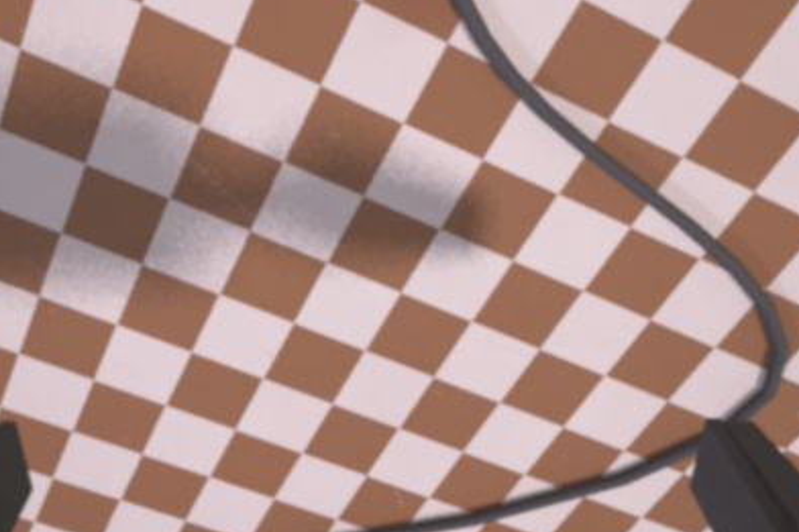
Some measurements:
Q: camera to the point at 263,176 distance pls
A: It's about 162 mm away.
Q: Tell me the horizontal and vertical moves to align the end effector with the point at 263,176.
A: Correction is 21 mm to the left and 19 mm up.
